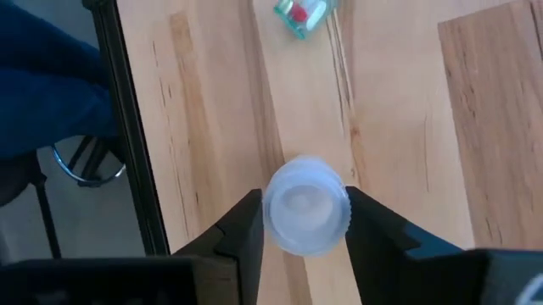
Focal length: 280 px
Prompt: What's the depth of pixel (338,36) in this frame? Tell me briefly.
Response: The z-distance from the camera to pixel (338,36) is 5.6 inches.

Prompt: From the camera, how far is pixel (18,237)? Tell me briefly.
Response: The distance from the camera to pixel (18,237) is 57.8 inches.

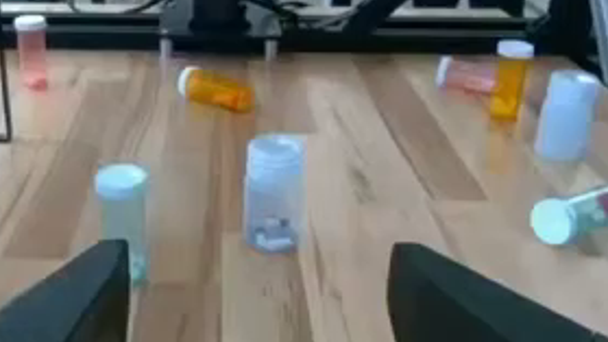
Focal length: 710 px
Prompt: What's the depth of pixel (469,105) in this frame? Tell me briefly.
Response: The z-distance from the camera to pixel (469,105) is 25.3 inches.

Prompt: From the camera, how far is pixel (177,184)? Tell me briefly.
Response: The distance from the camera to pixel (177,184) is 18.9 inches.

